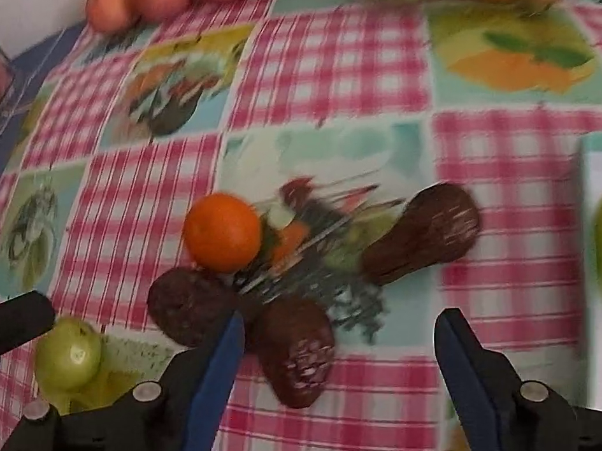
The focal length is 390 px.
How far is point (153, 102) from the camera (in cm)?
26.3
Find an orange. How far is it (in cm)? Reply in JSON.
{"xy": [222, 236], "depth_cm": 16.9}
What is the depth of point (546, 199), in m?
0.169
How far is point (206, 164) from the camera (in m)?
0.224
